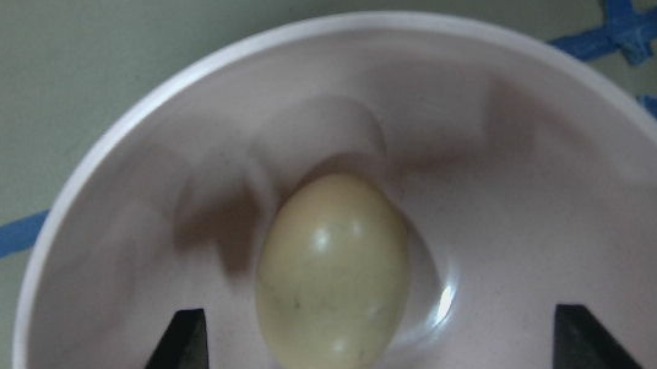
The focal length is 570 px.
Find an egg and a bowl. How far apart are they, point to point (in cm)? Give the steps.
Egg: at (332, 282), depth ≈ 14.8 cm
Bowl: at (542, 190), depth ≈ 16.6 cm
Difference across the image ≈ 6.5 cm
Depth difference = 16.6 - 14.8 = 1.8 cm
Distance = √(difference across the image² + depth difference²) = √(6.5² + 1.8²) = 6.7 cm
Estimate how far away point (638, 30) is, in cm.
17.7
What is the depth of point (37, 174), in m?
0.18
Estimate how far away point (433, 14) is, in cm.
17.6
